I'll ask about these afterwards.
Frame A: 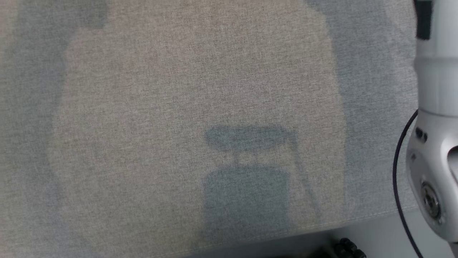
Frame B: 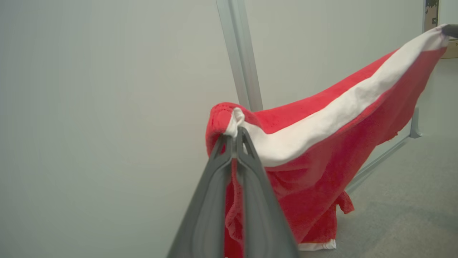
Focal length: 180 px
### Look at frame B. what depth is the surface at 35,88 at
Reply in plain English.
The z-distance from the camera to the surface at 35,88 is 22.6 cm.

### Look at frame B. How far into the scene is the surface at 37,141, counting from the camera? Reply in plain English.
The camera is separated from the surface at 37,141 by 23.7 cm.

